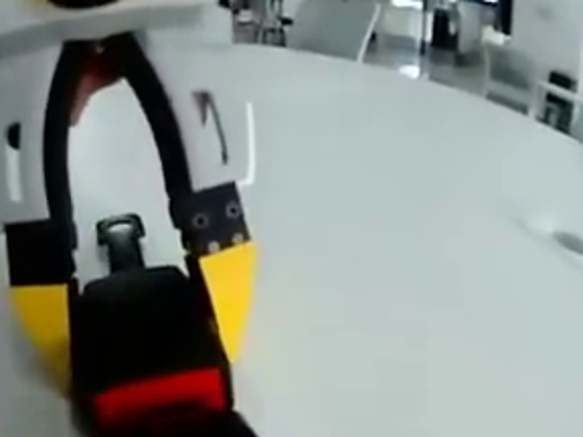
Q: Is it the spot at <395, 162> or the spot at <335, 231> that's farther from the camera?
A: The spot at <395, 162>.
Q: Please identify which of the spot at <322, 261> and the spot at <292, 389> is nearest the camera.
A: The spot at <292, 389>.
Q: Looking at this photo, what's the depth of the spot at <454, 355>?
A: 18.1 cm.
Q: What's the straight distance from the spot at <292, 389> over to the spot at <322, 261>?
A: 9.5 cm.
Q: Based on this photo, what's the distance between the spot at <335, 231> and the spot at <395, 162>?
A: 17.0 cm.
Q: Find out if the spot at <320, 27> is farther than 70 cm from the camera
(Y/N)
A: Y.
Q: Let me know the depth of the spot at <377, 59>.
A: 529.8 cm.
